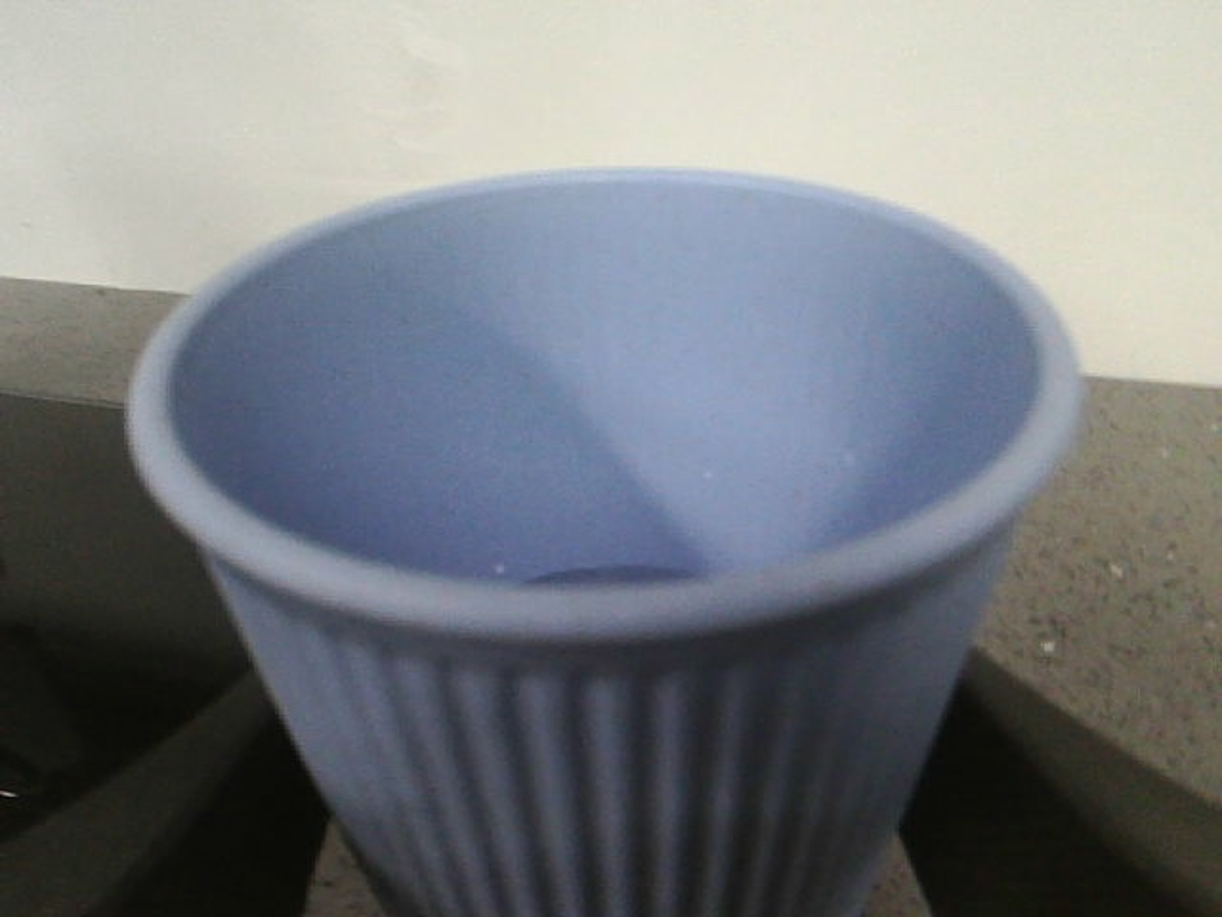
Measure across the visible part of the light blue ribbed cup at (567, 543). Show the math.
Real size ~ 5.6 cm
Opposite edges: (199, 543), (1005, 543)
Size in pixels = 1005 - 199 = 806 px
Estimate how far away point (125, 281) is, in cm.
43.4
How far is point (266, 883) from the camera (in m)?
0.088
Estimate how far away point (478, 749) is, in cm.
6.3
